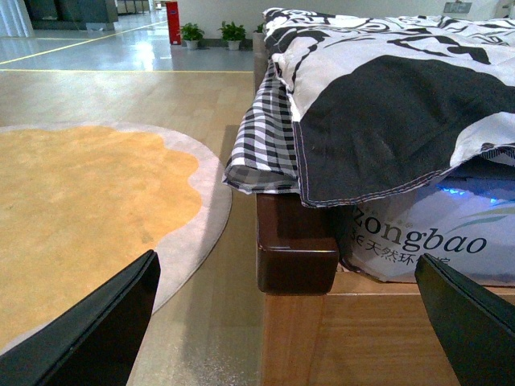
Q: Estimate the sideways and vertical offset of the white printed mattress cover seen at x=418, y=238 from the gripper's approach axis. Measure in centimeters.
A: 8.7 to the right, then 4.6 down
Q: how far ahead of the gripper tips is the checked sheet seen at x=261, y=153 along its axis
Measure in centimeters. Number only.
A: 16.7
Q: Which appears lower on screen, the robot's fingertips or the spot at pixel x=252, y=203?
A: the robot's fingertips
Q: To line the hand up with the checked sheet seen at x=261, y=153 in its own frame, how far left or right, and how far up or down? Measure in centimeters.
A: 0.5 to the left, then 3.0 down
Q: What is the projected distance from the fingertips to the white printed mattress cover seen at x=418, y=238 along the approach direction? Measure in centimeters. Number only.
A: 7.4
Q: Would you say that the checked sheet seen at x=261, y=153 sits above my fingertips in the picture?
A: yes
